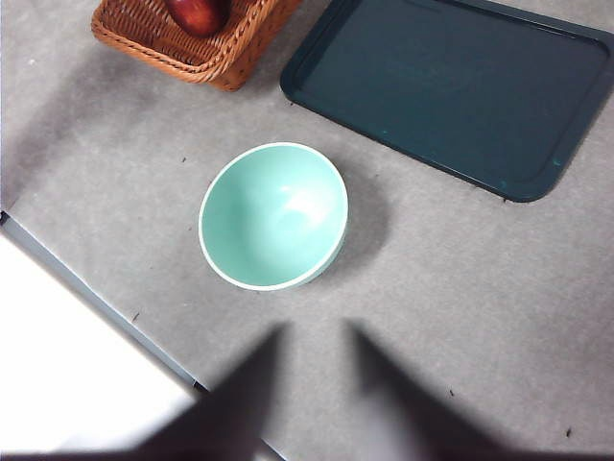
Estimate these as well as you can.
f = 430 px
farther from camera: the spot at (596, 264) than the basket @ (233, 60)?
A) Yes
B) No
B
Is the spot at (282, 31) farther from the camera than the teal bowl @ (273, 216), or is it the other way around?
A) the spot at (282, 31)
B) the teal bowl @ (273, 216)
A
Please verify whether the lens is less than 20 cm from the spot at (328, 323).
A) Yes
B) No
B
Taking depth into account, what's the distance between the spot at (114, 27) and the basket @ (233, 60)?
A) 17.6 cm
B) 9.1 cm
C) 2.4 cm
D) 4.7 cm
A
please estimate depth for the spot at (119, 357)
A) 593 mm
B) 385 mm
B
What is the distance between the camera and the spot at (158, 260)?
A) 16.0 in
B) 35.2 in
A
